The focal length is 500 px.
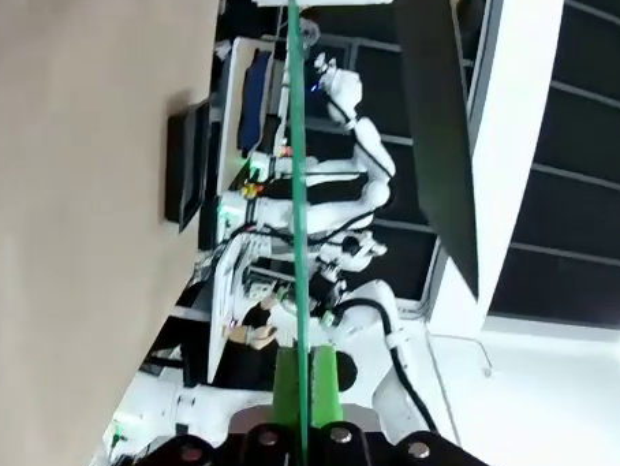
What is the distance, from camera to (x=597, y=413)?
13.527 ft

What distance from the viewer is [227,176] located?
1.894 m

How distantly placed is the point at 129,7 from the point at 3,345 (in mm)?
351

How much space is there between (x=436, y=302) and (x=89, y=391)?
4.995 m

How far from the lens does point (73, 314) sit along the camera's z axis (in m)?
0.445

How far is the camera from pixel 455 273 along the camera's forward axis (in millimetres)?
5040

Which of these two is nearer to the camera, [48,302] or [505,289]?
[48,302]

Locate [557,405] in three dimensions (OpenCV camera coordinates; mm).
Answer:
(2453, 1691, 4263)

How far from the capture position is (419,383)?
14.798 ft

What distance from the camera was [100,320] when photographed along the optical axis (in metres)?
0.521

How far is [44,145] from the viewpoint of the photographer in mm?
349

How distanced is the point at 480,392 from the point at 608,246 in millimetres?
2462

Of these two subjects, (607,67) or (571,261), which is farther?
(571,261)

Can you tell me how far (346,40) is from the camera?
14.679 ft

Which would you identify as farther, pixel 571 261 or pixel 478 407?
pixel 571 261

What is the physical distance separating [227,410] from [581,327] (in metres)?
5.888

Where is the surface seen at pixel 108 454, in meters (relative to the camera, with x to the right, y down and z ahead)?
(-0.407, 0.446, 0.874)
